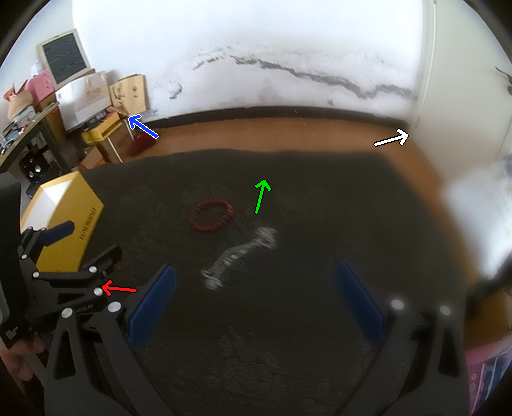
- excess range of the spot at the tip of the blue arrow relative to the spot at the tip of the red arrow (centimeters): 112
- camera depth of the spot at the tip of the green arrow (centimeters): 34
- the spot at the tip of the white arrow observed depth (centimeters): 127
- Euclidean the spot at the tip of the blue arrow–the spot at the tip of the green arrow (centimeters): 172
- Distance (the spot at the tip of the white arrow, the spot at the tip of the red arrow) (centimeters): 204
